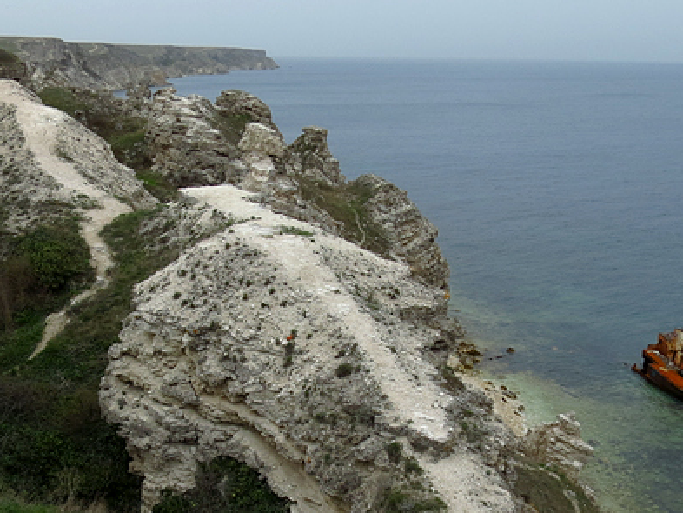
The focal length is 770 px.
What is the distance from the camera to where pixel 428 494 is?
49.4 feet

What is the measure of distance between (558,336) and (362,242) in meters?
16.0

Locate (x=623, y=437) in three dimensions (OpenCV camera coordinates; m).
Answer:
(13.22, 8.59, 36.88)

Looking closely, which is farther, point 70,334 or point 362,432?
point 70,334

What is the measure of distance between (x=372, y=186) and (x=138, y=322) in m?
27.9

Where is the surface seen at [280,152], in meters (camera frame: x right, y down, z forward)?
(-3.40, -5.62, 42.88)

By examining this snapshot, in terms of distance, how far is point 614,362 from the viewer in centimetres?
4539

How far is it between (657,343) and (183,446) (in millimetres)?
34334

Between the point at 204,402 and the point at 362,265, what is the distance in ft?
20.4

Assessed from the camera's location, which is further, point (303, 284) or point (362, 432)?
point (303, 284)

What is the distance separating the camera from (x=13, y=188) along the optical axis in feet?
102

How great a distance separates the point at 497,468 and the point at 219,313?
7996 mm

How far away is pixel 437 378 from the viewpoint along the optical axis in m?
18.3

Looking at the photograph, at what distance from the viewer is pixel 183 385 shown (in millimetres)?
19701

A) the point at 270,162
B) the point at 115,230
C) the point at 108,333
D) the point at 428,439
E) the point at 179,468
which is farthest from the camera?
the point at 270,162

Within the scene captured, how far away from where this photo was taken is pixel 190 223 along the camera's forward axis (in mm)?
26424

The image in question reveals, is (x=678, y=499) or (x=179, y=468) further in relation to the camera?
(x=678, y=499)

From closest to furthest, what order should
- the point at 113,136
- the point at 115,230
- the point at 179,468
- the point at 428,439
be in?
the point at 428,439 → the point at 179,468 → the point at 115,230 → the point at 113,136

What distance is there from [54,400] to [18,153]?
15.5m

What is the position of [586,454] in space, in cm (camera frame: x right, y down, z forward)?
(1012, 827, 3225)

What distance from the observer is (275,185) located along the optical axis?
36765 millimetres

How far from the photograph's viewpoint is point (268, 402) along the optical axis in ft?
59.0

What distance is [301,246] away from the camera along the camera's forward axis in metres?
22.1
